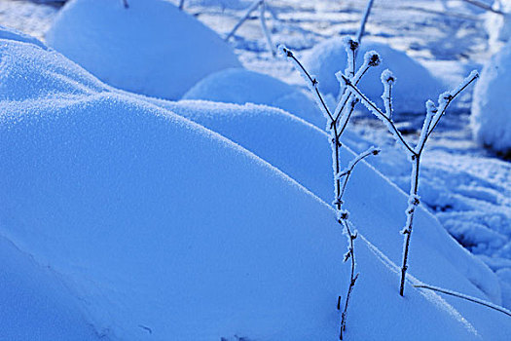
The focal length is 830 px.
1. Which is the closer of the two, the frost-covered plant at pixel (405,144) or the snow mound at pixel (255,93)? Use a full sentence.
Weighing the frost-covered plant at pixel (405,144) against the snow mound at pixel (255,93) for camera distance, the nearer is the frost-covered plant.
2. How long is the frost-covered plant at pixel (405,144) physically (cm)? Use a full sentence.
A ruler laid along the frost-covered plant at pixel (405,144) would read about 28.5 centimeters.
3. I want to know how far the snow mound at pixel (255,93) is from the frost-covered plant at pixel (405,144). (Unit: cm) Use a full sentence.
The segment joining the snow mound at pixel (255,93) and the frost-covered plant at pixel (405,144) has a length of 102.4 centimeters.
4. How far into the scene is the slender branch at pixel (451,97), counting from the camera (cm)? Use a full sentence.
Along the camera's viewing axis, the slender branch at pixel (451,97) is 105.6 centimeters out.
